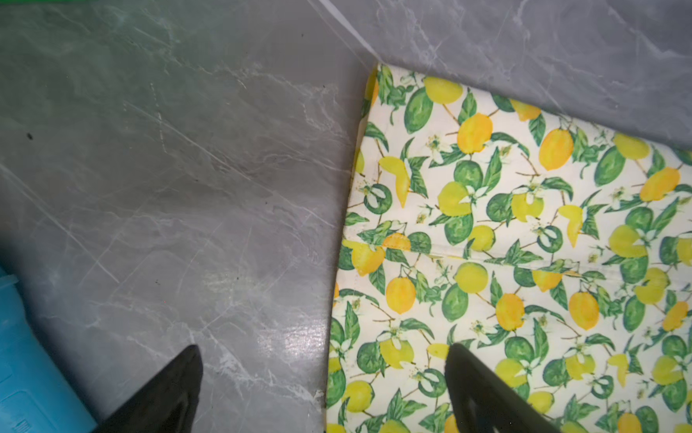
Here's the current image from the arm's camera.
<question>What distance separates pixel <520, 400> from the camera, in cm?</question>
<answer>7.5 cm.</answer>
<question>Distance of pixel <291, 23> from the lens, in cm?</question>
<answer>16.3 cm.</answer>
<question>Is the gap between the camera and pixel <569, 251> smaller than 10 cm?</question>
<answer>No.</answer>
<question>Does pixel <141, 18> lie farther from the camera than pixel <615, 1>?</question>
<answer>No.</answer>
